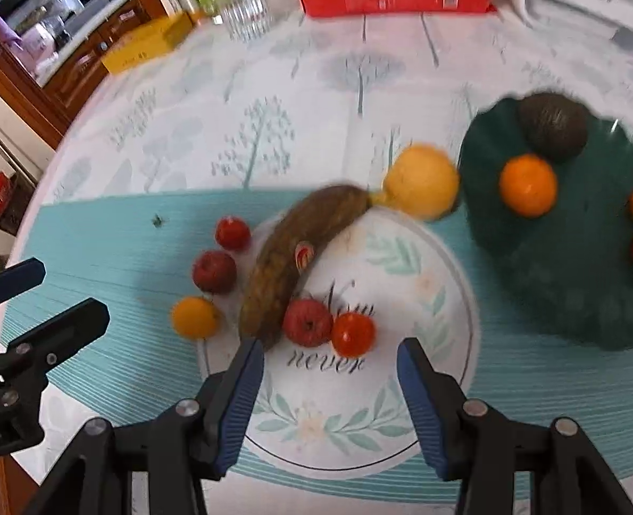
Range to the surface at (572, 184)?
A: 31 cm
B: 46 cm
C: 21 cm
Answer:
C: 21 cm
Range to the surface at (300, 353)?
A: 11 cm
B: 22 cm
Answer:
B: 22 cm
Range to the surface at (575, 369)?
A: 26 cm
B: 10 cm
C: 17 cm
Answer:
C: 17 cm
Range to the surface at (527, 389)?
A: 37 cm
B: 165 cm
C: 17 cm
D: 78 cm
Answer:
C: 17 cm
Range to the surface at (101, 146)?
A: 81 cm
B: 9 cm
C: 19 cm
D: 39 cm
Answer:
D: 39 cm
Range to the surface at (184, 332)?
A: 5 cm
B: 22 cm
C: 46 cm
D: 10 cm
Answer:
B: 22 cm
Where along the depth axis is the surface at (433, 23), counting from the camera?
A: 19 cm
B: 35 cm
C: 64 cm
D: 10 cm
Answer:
B: 35 cm
